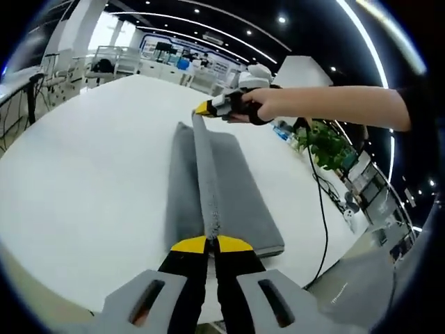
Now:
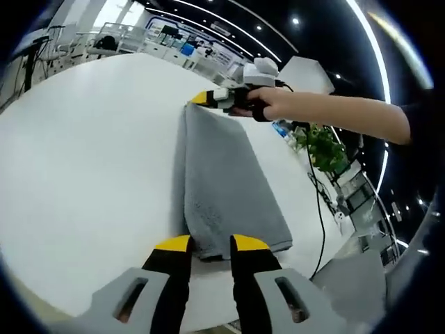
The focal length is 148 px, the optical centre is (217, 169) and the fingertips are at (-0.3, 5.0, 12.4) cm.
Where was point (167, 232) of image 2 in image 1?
[162, 239]
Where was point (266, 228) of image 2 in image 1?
[257, 233]
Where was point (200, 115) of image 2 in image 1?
[192, 133]
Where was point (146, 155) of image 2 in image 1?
[144, 175]
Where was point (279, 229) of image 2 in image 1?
[270, 234]
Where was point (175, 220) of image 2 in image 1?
[169, 229]
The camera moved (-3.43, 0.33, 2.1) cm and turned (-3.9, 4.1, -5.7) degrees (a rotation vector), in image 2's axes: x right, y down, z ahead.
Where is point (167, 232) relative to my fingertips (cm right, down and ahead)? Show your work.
Same point in image 1: (162, 239)
Lens distortion: too large to triangulate
Depth ≈ 13.2 cm
Right of the camera ≈ -5.0 cm
Down from the camera ≈ 6.3 cm
Offset = (right, down, depth) - fingertips = (-5.0, 6.3, 13.2) - (-0.3, 5.0, 12.4) = (-4.7, 1.3, 0.8) cm
Would the fingertips close on that exact spot? maybe
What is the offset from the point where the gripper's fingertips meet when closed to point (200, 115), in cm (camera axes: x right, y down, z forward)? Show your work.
Same point in image 1: (192, 133)
Lens distortion: small
Without the rotation = (192, 133) rotated by (3.9, -4.1, 5.7) degrees = (185, 119)
Shift in x = 185 - 200 = -15 px
Pixels from centre = 185 - 217 = -32 px
Depth = (focal length × move right - pixels from centre × move ahead) / shift = (148 × (-3.43) - (-32) × 2.1) / (-15) = (-507.64 - (-67.2)) / (-15) = -440.44 / (-15) = 29.4 cm
Right of the camera ≈ -3.6 cm
Down from the camera ≈ -11.1 cm
Offset = (right, down, depth) - fingertips = (-3.6, -11.1, 29.4) - (-0.3, 5.0, 12.4) = (-3.3, -16.1, 17.0) cm
Would the fingertips close on that exact spot? no
